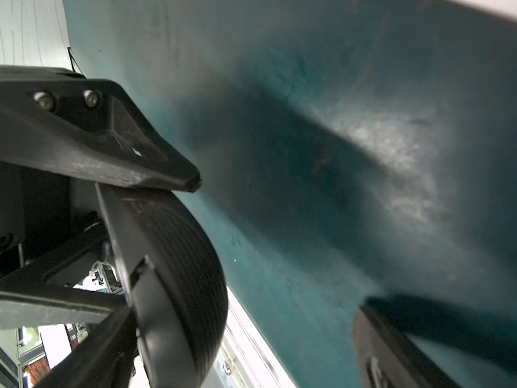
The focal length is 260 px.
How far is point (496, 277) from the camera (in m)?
0.062
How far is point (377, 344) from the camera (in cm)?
8.3
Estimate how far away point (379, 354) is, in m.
0.082
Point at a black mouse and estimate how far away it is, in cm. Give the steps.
Pixel: (179, 282)
Opposite edges: (126, 296), (221, 269)
Size in the image = sqrt((221 - 126)**2 + (296 - 269)**2) = 99 px
Physical size ~ 3.1 cm
Distance = focal length * physical size / size in the image = 260 * 3.1 / 99 = 8.1 cm
